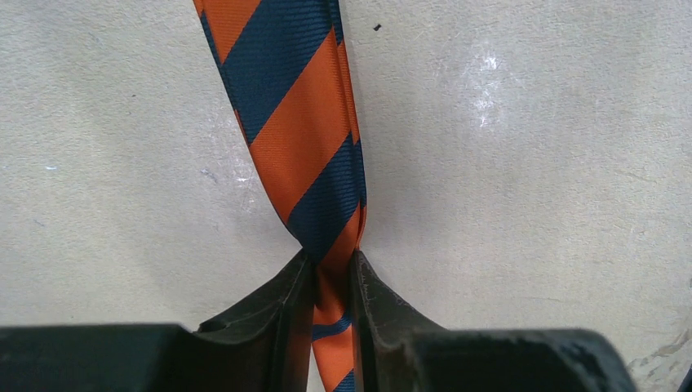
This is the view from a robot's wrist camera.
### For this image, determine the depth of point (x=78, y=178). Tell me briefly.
Roughly 13.5cm.

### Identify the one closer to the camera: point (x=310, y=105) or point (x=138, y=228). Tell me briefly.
Should be point (x=310, y=105).

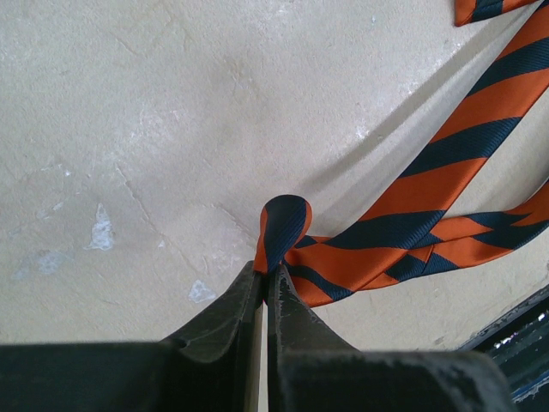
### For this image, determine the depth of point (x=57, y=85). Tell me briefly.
Roughly 18.9cm.

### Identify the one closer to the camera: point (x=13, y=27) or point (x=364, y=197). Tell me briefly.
Should be point (x=13, y=27).

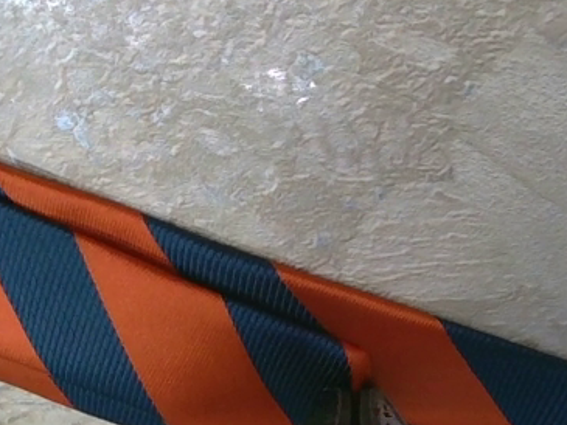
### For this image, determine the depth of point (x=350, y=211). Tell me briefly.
Roughly 13.1cm.

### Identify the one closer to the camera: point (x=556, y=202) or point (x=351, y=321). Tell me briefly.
Should be point (x=556, y=202).

